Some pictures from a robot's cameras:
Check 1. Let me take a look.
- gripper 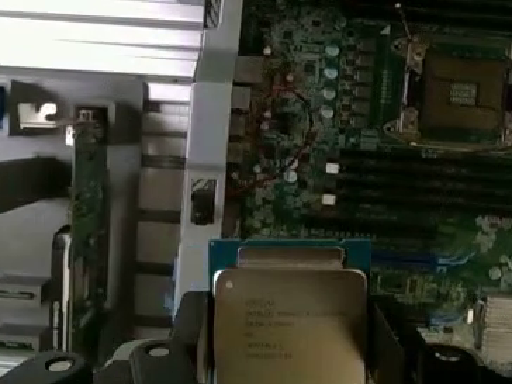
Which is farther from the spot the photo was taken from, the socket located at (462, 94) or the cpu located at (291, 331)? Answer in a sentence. The socket is deeper.
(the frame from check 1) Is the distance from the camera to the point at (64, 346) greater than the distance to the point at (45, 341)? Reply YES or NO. NO
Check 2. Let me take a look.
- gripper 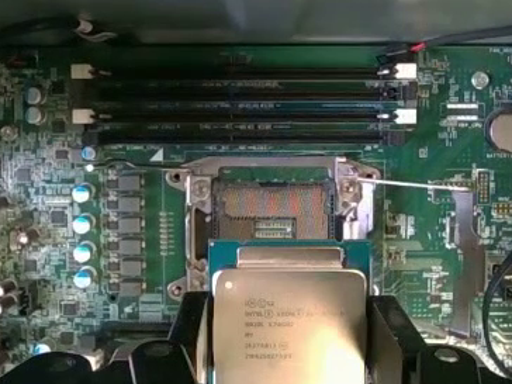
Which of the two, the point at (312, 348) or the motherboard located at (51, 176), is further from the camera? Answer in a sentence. The motherboard located at (51, 176) is the farther one.
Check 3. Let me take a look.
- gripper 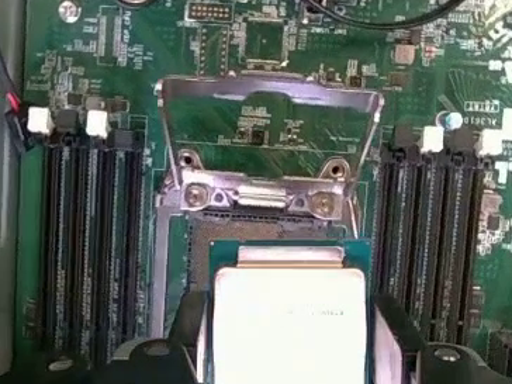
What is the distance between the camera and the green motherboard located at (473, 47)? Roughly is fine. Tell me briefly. About 0.20m from the camera.
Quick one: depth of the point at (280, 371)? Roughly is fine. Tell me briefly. Looks like 0.14m.
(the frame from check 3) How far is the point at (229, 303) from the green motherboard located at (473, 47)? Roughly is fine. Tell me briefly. About 0.13m.
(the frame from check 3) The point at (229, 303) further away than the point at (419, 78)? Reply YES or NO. NO
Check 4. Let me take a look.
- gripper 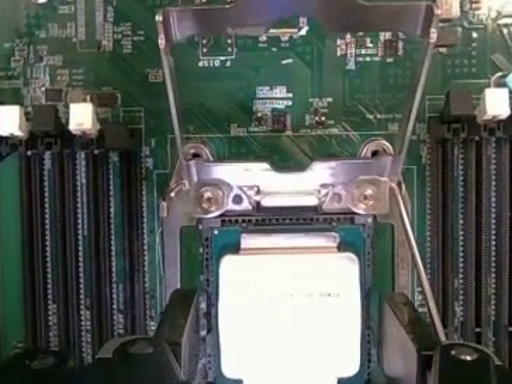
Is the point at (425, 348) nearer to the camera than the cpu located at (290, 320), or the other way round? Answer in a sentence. The point at (425, 348) is the nearer one.
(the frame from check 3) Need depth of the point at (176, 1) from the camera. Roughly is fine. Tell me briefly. 0.20m, roughly.
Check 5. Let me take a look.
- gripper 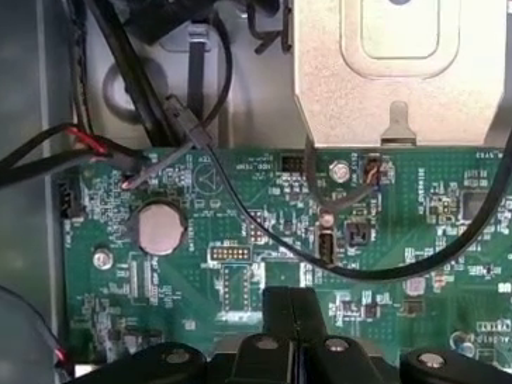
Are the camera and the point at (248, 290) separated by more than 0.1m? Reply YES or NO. YES
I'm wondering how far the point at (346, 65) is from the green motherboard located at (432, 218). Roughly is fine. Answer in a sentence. They're about 0.11m apart.
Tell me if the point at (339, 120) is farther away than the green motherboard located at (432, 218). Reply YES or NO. NO
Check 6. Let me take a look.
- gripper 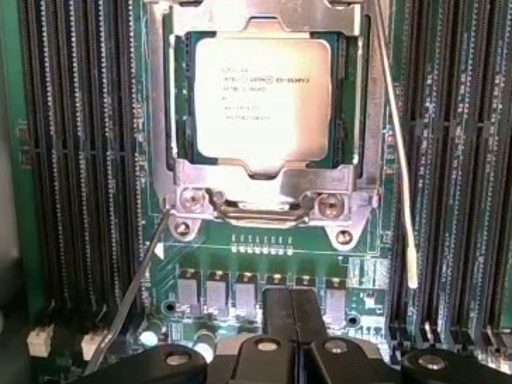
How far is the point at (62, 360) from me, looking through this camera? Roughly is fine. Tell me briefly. 0.22m.
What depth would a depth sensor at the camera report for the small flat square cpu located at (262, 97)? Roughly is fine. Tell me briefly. 0.17m or so.
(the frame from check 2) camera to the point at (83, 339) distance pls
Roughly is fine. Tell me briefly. Maybe 0.27m.
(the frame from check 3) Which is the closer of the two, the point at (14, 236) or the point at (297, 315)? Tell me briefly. The point at (297, 315), by the look of it.
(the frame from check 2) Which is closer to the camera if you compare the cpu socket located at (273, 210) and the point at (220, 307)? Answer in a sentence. The closer one is the point at (220, 307).
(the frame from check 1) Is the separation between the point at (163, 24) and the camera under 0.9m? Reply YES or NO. YES
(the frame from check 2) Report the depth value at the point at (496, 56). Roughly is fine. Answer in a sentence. It's roughly 0.27m from the lens.
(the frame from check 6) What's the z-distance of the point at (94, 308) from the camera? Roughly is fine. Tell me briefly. Close to 0.21m.
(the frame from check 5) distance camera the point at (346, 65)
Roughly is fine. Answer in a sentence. I'd say 0.13m.
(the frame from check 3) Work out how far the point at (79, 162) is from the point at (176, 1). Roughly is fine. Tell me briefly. Around 0.07m, point to point.
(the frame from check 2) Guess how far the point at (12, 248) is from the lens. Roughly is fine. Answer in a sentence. It's about 0.27m away.
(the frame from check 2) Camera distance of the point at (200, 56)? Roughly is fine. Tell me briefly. Around 0.26m.
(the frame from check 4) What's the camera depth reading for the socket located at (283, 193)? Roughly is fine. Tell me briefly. About 0.17m from the camera.
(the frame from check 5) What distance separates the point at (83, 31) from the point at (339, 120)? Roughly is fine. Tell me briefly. roughly 0.14m
